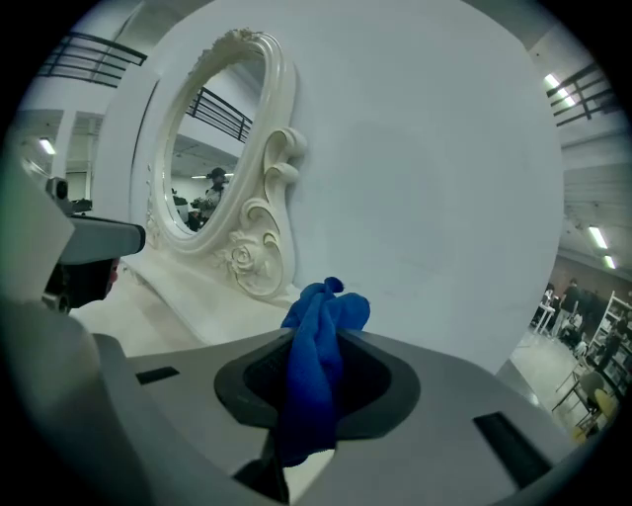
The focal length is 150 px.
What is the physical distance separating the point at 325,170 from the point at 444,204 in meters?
0.214

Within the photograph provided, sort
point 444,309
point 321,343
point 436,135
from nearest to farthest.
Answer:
1. point 321,343
2. point 436,135
3. point 444,309

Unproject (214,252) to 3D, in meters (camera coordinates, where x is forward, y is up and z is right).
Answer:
(0.313, 0.004, -0.244)

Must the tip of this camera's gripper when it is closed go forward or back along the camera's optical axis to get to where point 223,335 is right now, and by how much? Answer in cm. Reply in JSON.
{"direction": "forward", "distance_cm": 9.2}

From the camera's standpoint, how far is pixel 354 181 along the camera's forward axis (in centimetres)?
23.4

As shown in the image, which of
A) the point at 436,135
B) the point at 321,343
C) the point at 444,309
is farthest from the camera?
the point at 444,309

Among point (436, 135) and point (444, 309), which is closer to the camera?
point (436, 135)

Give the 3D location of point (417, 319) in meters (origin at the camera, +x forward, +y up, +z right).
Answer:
(0.261, -0.133, 0.199)

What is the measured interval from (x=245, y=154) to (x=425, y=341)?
0.531m

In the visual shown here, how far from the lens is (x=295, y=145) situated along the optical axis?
21.8 centimetres

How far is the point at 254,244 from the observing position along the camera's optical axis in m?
0.276

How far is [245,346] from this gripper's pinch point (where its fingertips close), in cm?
5.0

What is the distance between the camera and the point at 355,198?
240 mm

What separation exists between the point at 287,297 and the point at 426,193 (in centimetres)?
31.4

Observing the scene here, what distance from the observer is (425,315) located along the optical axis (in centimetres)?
25.5

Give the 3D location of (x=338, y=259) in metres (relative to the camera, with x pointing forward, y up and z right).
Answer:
(0.270, -0.010, 0.035)

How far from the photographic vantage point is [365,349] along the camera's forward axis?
71 mm

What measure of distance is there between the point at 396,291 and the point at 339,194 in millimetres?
203

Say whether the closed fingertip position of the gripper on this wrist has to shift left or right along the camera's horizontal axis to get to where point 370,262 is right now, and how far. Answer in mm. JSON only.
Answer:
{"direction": "right", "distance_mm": 99}

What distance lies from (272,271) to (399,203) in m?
0.257

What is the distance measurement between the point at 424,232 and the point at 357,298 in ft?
0.637

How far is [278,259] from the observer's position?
272 millimetres

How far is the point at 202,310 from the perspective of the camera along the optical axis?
0.764ft

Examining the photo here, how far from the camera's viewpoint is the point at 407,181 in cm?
21.5

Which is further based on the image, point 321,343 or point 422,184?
point 422,184

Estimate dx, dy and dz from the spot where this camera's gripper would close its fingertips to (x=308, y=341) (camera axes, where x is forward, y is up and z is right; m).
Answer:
(-0.020, -0.002, 0.000)
